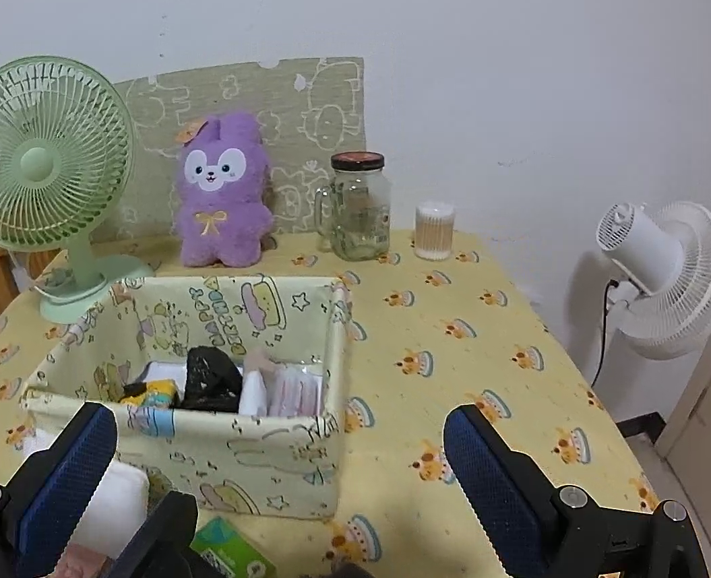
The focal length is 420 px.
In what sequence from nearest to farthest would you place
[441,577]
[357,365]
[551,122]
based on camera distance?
[441,577]
[357,365]
[551,122]

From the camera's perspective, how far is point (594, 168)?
0.682 meters

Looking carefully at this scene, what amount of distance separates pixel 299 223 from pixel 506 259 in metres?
0.389

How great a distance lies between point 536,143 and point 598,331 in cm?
35.2

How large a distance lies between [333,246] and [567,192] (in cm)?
46.5

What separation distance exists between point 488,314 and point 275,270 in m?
0.284

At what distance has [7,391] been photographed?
1.015 ft

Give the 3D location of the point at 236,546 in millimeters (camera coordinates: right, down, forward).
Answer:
(-61, 147, 195)

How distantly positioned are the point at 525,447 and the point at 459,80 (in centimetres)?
54.0

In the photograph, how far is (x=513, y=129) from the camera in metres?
0.636

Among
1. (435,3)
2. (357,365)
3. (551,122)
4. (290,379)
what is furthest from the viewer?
(551,122)

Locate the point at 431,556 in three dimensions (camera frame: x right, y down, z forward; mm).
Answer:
(55, 164, 217)

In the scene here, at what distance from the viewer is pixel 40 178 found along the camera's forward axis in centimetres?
31.1

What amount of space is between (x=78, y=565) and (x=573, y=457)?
0.361 metres

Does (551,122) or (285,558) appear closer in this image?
(285,558)

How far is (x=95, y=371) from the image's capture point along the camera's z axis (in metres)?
0.266

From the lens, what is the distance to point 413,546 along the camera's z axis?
0.225 m

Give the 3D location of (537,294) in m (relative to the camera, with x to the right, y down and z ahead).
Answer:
(0.376, 0.011, 0.795)

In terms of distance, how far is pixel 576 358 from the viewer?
0.897m

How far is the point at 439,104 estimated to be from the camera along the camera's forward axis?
605mm

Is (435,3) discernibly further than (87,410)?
Yes

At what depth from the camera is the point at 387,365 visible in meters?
0.383

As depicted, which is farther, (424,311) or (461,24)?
(461,24)
